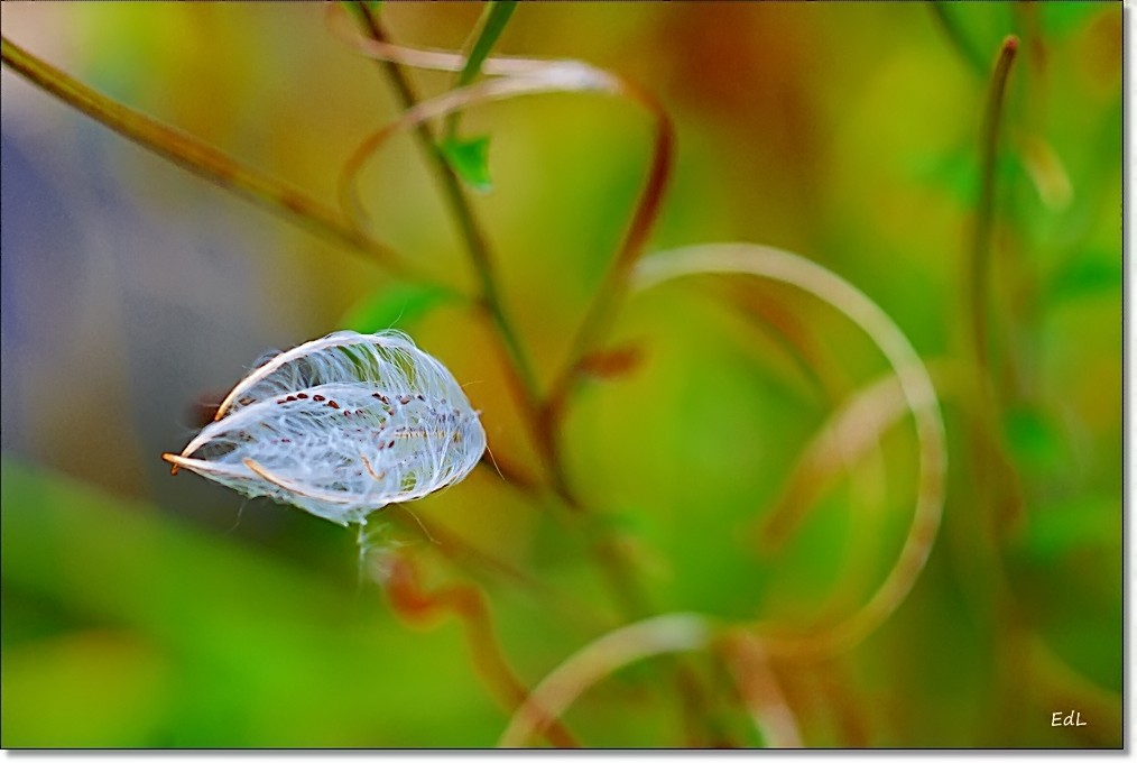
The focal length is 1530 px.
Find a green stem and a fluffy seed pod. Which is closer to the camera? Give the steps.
Green stem: pixel (986, 203), depth ≈ 13.1 cm
Fluffy seed pod: pixel (340, 426), depth ≈ 10.7 cm
Compare the depths: 10.7 < 13.1
Closer to the camera: fluffy seed pod
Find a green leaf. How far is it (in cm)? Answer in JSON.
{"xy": [395, 306], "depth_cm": 12.7}
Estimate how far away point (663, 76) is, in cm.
19.5
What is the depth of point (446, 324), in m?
0.196
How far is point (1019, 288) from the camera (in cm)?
15.3
